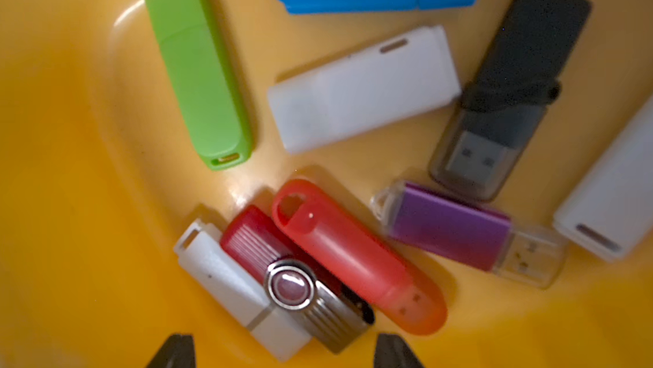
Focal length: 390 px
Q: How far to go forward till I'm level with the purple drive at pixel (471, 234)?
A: 0.031m
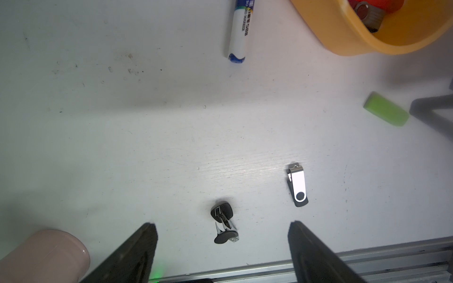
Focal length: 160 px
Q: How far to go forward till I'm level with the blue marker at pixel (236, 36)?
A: 0.134m
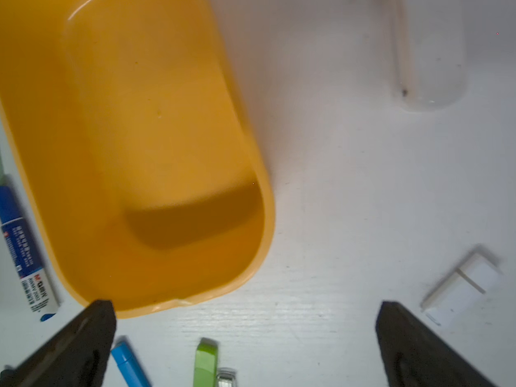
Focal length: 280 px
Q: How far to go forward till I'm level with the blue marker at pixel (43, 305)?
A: 0.116m
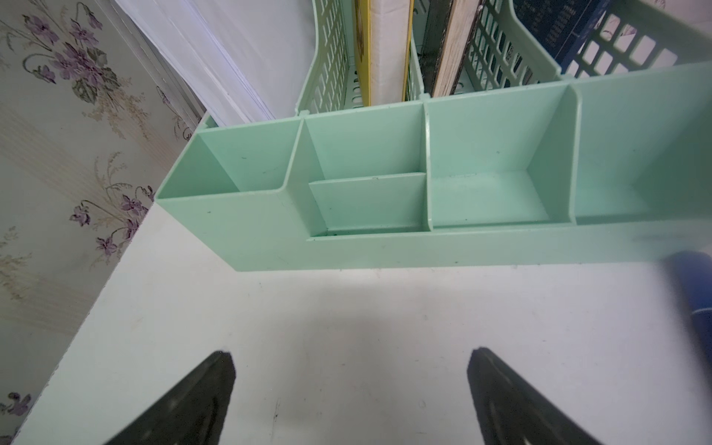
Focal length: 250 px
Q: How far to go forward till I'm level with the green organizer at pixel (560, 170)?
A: 0.082m
